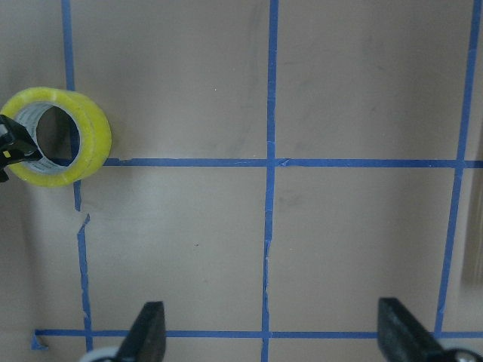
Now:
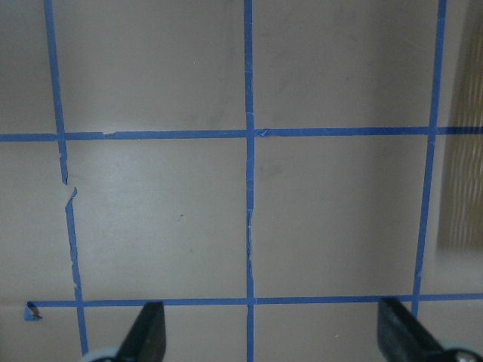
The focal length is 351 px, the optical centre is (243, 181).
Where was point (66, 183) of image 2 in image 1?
[78, 210]
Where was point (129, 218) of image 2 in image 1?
[143, 246]
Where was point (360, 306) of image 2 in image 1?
hidden
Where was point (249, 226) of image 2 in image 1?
[267, 258]
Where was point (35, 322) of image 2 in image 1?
[42, 351]
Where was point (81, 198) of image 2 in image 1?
[94, 225]
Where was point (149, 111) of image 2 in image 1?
[167, 138]
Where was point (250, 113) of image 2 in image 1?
[272, 142]
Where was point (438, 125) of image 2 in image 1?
[465, 158]
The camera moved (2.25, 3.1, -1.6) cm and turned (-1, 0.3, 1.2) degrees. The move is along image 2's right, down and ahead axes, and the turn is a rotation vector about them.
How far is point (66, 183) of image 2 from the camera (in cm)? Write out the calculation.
In image 1: (78, 210)
Lens distortion: small
With the camera's turn undone = (78, 210) rotated by (1, -0.3, -1.2) degrees = (77, 207)
Parallax in y = 207 - 183 = 24 px
Pixels from centre = 207 - 181 = 26 px
Depth = (focal length × move down - pixels from centre × move ahead) / parallax = (351 × 3.1 - 26 × (-1.6)) / 24 = (1088.1 - (-41.6)) / 24 = 1129.7 / 24 = 47.1 cm
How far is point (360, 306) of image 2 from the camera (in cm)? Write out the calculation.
In image 1: hidden, so can't triangulate
Depth ≈ 50.9 cm
